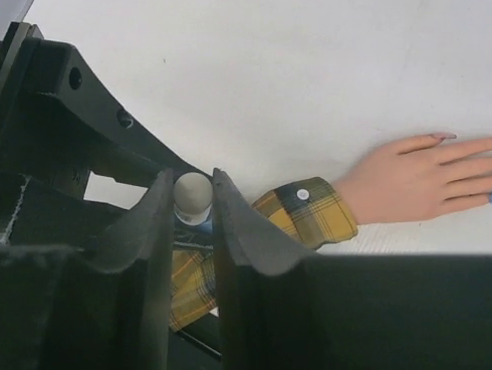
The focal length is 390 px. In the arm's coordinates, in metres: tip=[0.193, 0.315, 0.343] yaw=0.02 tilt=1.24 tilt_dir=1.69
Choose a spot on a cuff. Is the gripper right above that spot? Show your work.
Cuff: pixel (308, 209)
Where the gripper would land: (193, 179)
Error right in the picture ≈ 0.036 m
Error up in the picture ≈ 0.025 m (as if seen from straight overhead; perspective puts the point's pixel below the landing spot)
Picture right, in the arm's axes = (cos(yaw), sin(yaw)) = (cos(0.02), sin(0.02)) = (1.000, 0.020)
Picture up, in the arm's axes = (-sin(yaw), cos(yaw)) = (-0.020, 1.000)
Move = error right × picture right + error up × picture up = 0.036 × (1.000, 0.020) + 0.025 × (-0.020, 1.000) = (0.035, 0.026) m
Target = tip + move = (0.193, 0.315) + (0.035, 0.026) = (0.228, 0.341) m
Length of the move = √(0.035² + 0.026²) = 0.044 m
Lined up (within 0.02 m)? 0.044 ≥ 0.02, so no
